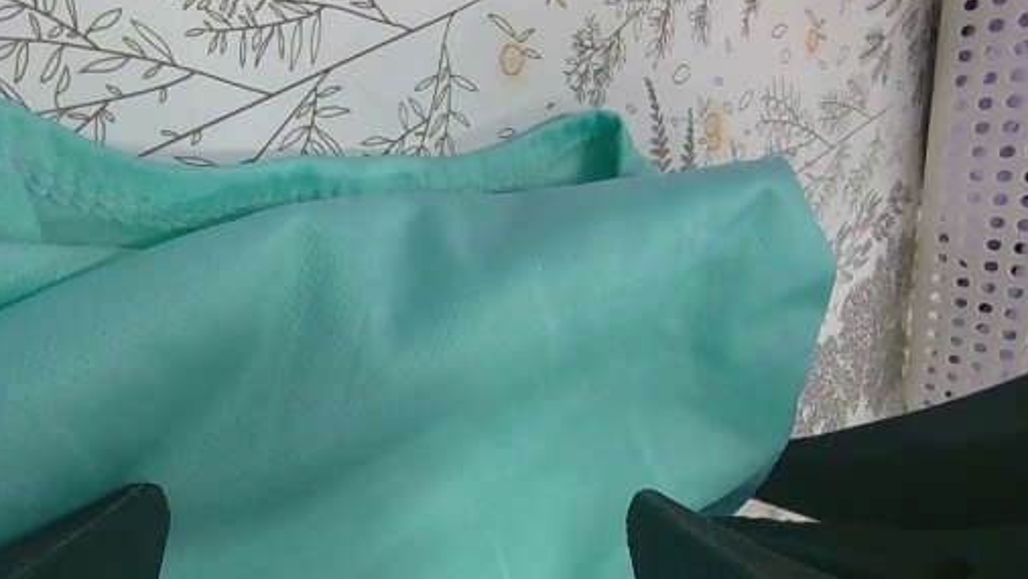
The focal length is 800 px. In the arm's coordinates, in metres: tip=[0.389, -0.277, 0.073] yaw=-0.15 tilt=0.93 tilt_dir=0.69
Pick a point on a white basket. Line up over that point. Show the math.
White basket: at (990, 256)
Spot straight below the gripper: (325, 477)
Error right in the image ~ 0.396 m
Error up in the image ~ 0.032 m
Image right, in the arm's axes = (cos(yaw), sin(yaw)) = (cos(-0.15), sin(-0.15)) = (0.989, -0.149)
Image up, in the arm's axes = (-sin(yaw), cos(yaw)) = (0.149, 0.989)
Move = error right * image right + error up * image up = 0.396 * (0.989, -0.149) + 0.032 * (0.149, 0.989) = (0.396, -0.027) m
Target = tip + move = (0.389, -0.277) + (0.396, -0.027) = (0.785, -0.304) m
Length of the move = sqrt(0.396**2 + (-0.027)**2) = 0.397 m
Already lined up (within 0.02 m)? 0.397 >= 0.02, so no
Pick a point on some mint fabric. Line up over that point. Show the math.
Mint fabric: at (399, 380)
Spot straight below the gripper: (325, 477)
Error right in the image ~ 0.012 m
Error up in the image ~ 0.020 m
Image right, in the arm's axes = (cos(yaw), sin(yaw)) = (cos(-0.15), sin(-0.15)) = (0.989, -0.149)
Image up, in the arm's axes = (-sin(yaw), cos(yaw)) = (0.149, 0.989)
Move = error right * image right + error up * image up = 0.012 * (0.989, -0.149) + 0.020 * (0.149, 0.989) = (0.015, 0.018) m
Target = tip + move = (0.389, -0.277) + (0.015, 0.018) = (0.404, -0.259) m
Length of the move = sqrt(0.015**2 + 0.018**2) = 0.023 m
Already lined up (within 0.02 m)? 0.023 >= 0.02, so no
